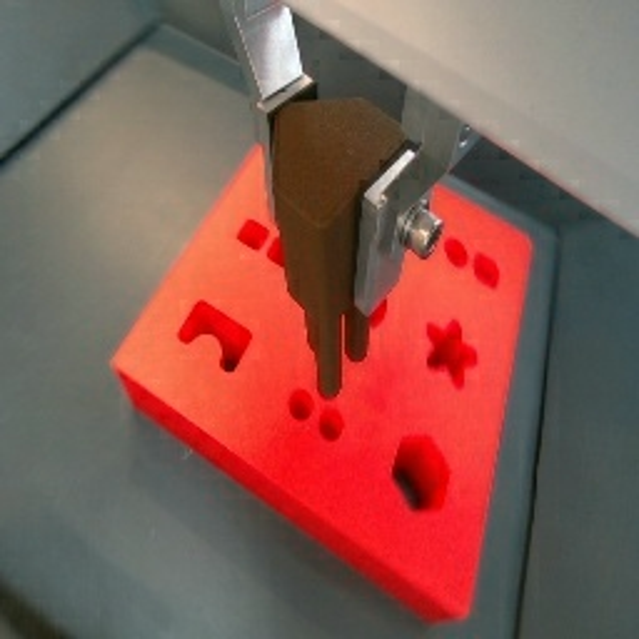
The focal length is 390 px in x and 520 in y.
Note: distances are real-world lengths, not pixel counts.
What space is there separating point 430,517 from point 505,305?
13.8 centimetres

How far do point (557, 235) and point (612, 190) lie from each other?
1.294 feet

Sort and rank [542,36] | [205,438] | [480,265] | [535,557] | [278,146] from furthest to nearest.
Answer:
[480,265], [535,557], [205,438], [278,146], [542,36]

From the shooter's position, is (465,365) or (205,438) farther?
(465,365)

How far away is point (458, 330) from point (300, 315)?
0.113 metres

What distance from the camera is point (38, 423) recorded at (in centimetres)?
26.4

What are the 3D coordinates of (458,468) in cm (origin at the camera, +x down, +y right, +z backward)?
(6.7, 8.8, -23.4)

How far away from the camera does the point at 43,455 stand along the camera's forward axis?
25.6 cm

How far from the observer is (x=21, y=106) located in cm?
36.0

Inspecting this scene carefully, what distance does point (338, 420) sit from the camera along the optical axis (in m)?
0.242

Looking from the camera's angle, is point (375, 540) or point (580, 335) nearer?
point (375, 540)

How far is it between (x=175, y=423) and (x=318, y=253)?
0.562 ft

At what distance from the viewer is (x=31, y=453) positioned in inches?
10.07

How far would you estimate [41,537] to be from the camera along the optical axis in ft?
0.778

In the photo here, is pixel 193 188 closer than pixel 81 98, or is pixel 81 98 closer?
pixel 193 188

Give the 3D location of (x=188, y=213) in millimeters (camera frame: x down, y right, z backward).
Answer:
(-72, -112, -352)

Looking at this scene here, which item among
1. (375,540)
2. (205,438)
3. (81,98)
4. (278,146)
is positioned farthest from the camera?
(81,98)

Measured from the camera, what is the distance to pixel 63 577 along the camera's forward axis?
230mm

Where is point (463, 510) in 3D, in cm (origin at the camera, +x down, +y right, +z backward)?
(8.3, 8.7, -22.4)

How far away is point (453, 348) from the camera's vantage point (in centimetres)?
28.0

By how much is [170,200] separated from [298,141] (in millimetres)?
271

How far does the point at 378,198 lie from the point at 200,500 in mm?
210

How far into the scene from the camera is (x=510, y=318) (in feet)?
0.934
